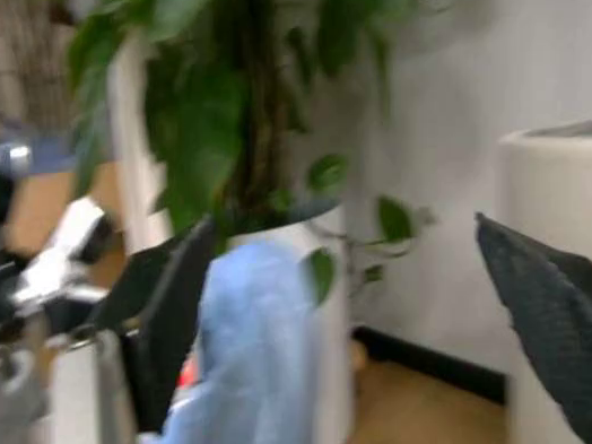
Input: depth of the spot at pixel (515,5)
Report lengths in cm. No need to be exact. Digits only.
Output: 72
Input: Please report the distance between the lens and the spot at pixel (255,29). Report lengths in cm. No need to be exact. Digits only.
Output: 78
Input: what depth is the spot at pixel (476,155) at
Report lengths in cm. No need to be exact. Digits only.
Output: 83
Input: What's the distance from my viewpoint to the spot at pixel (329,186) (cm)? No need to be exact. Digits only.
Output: 65
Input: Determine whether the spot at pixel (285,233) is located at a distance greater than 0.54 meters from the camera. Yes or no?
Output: Yes
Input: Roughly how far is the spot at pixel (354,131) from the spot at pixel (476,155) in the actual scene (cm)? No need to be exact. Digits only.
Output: 32
